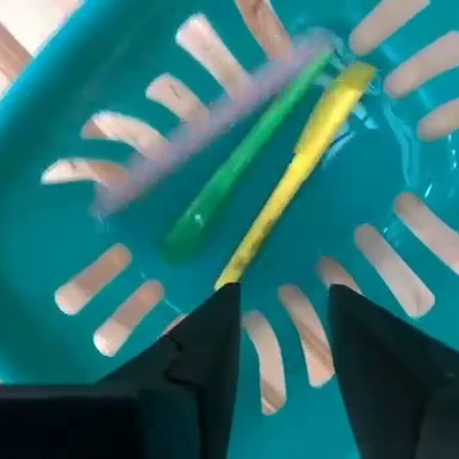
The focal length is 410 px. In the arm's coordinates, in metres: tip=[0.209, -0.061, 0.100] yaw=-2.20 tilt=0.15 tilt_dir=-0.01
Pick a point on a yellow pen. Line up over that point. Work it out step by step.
Yellow pen: pixel (290, 172)
Going straight down, the gripper lands at: (293, 221)
Offset right in the image ≈ -0.002 m
Offset up in the image ≈ 0.027 m
Image right, in the arm's axes = (cos(yaw), sin(yaw)) = (cos(-2.20), sin(-2.20)) = (-0.589, -0.808)
Image up, in the arm's axes = (-sin(yaw), cos(yaw)) = (0.808, -0.589)
Move = offset right · image right + offset up · image up = -0.002 · (-0.589, -0.808) + 0.027 · (0.808, -0.589) = (0.023, -0.014) m
Goal = tip + move = (0.209, -0.061) + (0.023, -0.014) = (0.232, -0.075) m
Length of the move = √(0.023² + (-0.014)²) = 0.027 m
Lined up to begin with (within 0.02 m)? 0.027 ≥ 0.02, so no
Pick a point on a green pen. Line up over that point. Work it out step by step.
Green pen: pixel (249, 153)
Going straight down, the gripper lands at: (293, 221)
Offset right in the image ≈ -0.022 m
Offset up in the image ≈ 0.036 m
Image right, in the arm's axes = (cos(yaw), sin(yaw)) = (cos(-2.20), sin(-2.20)) = (-0.589, -0.808)
Image up, in the arm's axes = (-sin(yaw), cos(yaw)) = (0.808, -0.589)
Move = offset right · image right + offset up · image up = -0.022 · (-0.589, -0.808) + 0.036 · (0.808, -0.589) = (0.042, -0.003) m
Goal = tip + move = (0.209, -0.061) + (0.042, -0.003) = (0.251, -0.064) m
Length of the move = √(0.042² + (-0.003)²) = 0.042 m
Lined up to begin with (within 0.02 m)? 0.042 ≥ 0.02, so no
